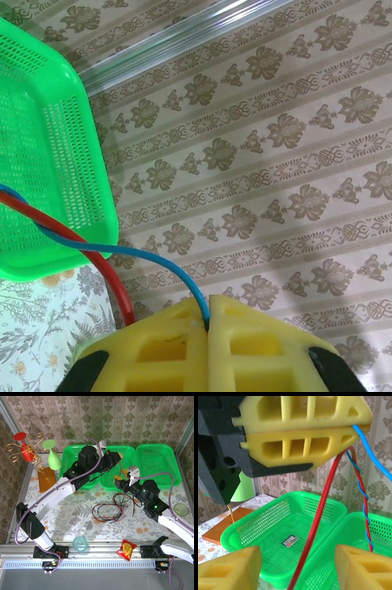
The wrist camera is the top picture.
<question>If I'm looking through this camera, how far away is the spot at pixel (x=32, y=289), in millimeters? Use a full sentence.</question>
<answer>Along the camera's viewing axis, the spot at pixel (x=32, y=289) is 493 millimeters out.</answer>
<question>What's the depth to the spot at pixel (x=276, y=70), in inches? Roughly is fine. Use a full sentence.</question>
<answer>From the viewpoint of this photo, the spot at pixel (x=276, y=70) is 24 inches away.</answer>
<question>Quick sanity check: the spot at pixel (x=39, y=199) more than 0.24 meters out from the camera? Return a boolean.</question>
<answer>true</answer>
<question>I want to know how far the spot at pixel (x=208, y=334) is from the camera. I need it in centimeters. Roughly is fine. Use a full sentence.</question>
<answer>Along the camera's viewing axis, the spot at pixel (x=208, y=334) is 7 centimeters out.</answer>
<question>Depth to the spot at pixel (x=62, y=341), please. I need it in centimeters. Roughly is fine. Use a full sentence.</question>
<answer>From where the picture was taken, the spot at pixel (x=62, y=341) is about 52 centimeters away.</answer>
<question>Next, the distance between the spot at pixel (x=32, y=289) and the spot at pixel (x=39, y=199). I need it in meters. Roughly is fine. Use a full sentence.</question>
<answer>The distance separating the spot at pixel (x=32, y=289) and the spot at pixel (x=39, y=199) is roughly 0.15 meters.</answer>
